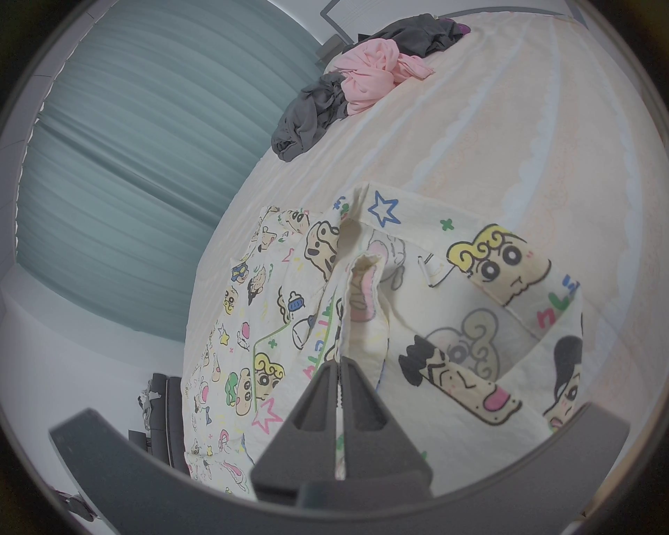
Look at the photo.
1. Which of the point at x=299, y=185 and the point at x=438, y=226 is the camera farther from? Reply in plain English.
Depth comparison of the point at x=299, y=185 and the point at x=438, y=226: the farther is the point at x=299, y=185.
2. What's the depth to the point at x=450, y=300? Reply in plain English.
The range from the camera to the point at x=450, y=300 is 8.2 centimetres.
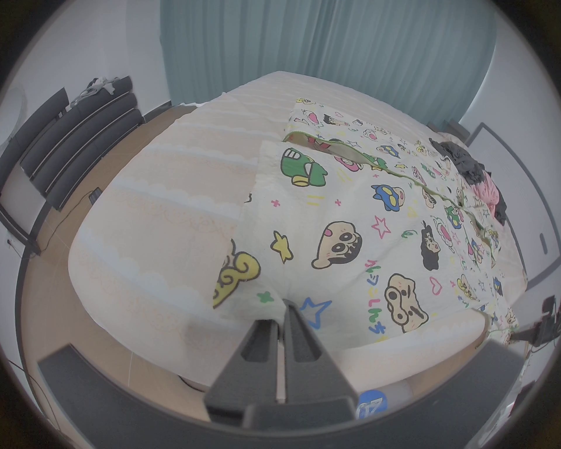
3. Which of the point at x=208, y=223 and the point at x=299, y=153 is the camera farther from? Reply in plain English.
Depth comparison of the point at x=208, y=223 and the point at x=299, y=153: the farther is the point at x=299, y=153.
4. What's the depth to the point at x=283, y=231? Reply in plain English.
The range from the camera to the point at x=283, y=231 is 11.5 centimetres.
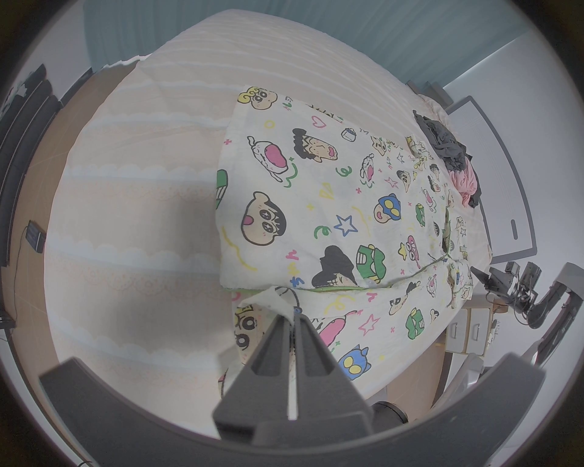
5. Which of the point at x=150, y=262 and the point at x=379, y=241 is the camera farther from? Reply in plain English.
Depth comparison of the point at x=150, y=262 and the point at x=379, y=241: the farther is the point at x=379, y=241.
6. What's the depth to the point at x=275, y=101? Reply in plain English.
The range from the camera to the point at x=275, y=101 is 16.5 centimetres.
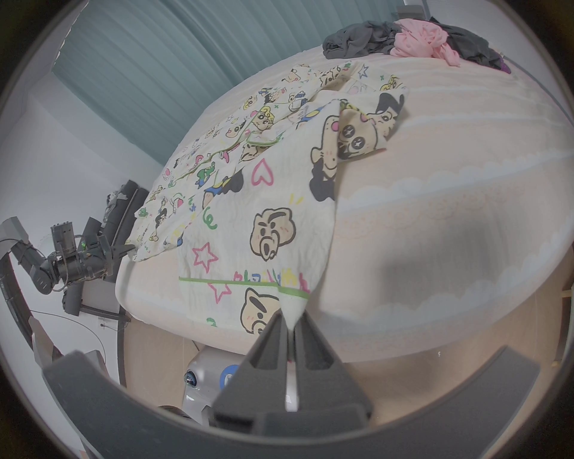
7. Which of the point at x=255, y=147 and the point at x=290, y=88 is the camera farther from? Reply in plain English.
Depth comparison of the point at x=255, y=147 and the point at x=290, y=88: the farther is the point at x=290, y=88.
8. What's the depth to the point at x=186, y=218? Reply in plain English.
The range from the camera to the point at x=186, y=218 is 19.0 centimetres.
